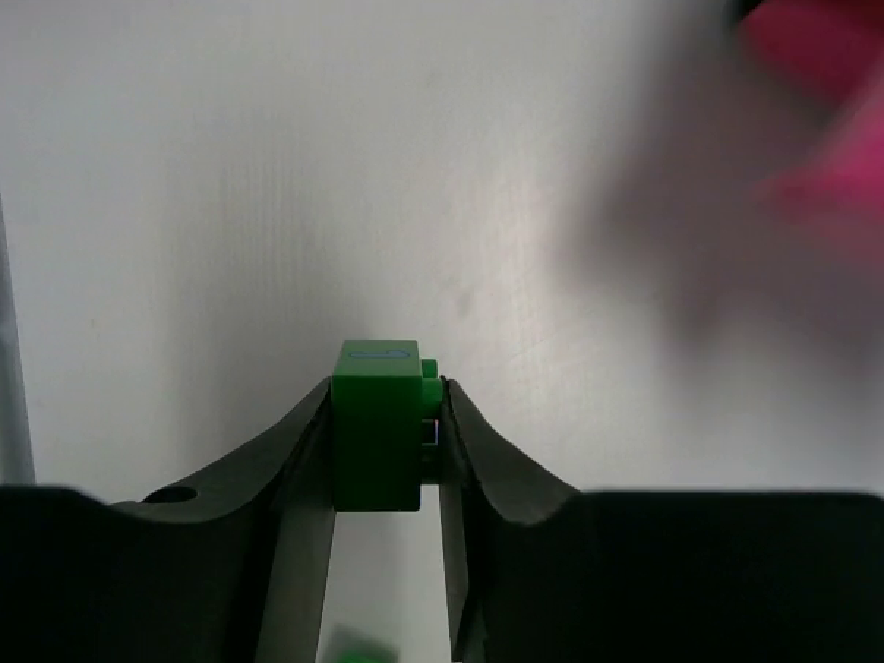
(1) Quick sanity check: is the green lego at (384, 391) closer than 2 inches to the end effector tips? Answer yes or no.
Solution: yes
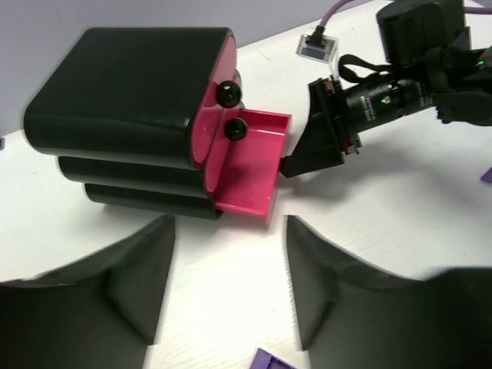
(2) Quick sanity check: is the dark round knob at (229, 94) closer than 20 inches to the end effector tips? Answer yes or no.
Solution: yes
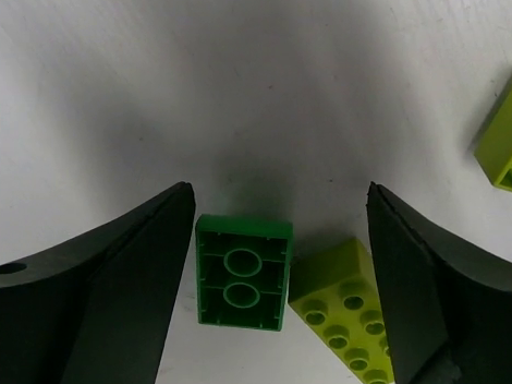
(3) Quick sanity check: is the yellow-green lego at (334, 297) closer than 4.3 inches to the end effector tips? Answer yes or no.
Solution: yes
